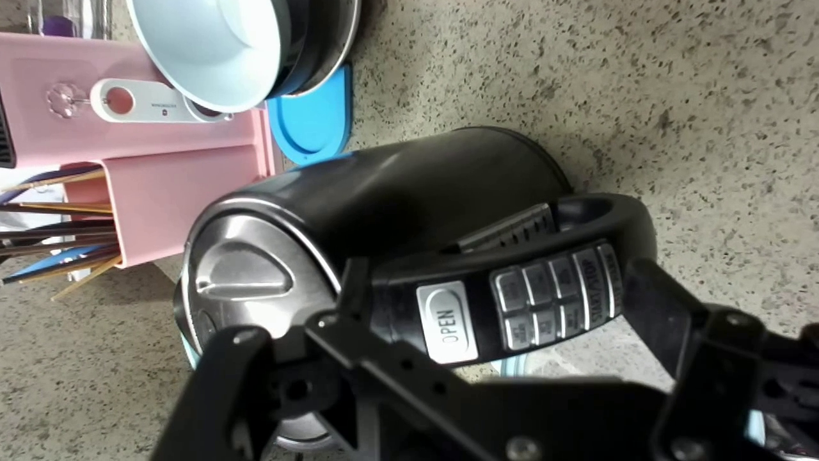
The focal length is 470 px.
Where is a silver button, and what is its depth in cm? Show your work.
Pixel: (587, 263)
Endpoints: (585, 249), (598, 325)
Size in the image = √((598 - 585)² + (325 - 249)²) = 77 px
Physical size ≈ 2.9 cm
Distance from the camera = focal length × physical size / size in the image = 470 × 2.9 / 77 = 17.7 cm
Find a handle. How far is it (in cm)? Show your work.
Pixel: (129, 101)
Endpoints: (161, 82), (161, 122)
Size in the image = 122 - 82 = 40 px
Physical size ≈ 3.4 cm
Distance from the camera = focal length × physical size / size in the image = 470 × 3.4 / 40 = 40.0 cm
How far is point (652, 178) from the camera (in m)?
0.33
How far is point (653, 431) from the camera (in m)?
0.08
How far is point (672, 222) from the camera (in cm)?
32.5
